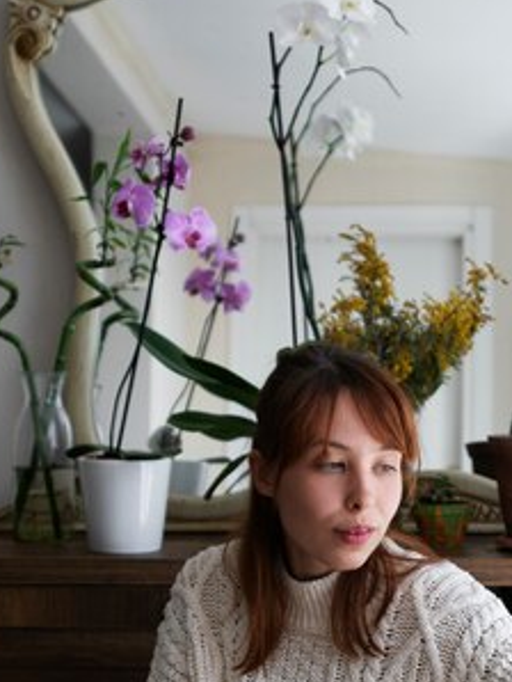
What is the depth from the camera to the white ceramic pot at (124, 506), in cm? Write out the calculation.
Edges: (124, 456), (124, 556)
Physical span parallel to the image plane ≈ 16.1 cm
Span in pixels = 556 − 456 = 100 px
Focal length ≈ 1390 px
Depth = focal length × physical span ÷ span in pixels = 1390 × 16.1 ÷ 100 = 223.8 cm
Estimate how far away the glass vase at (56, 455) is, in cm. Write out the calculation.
Edges: (37, 373), (44, 538)
Physical span parallel to the image plane ≈ 28.8 cm
Span in pixels = √((44 − 37)² + (538 − 373)²) = 165 px
Depth = focal length × physical span ÷ span in pixels = 1390 × 28.8 ÷ 165 = 242.6 cm
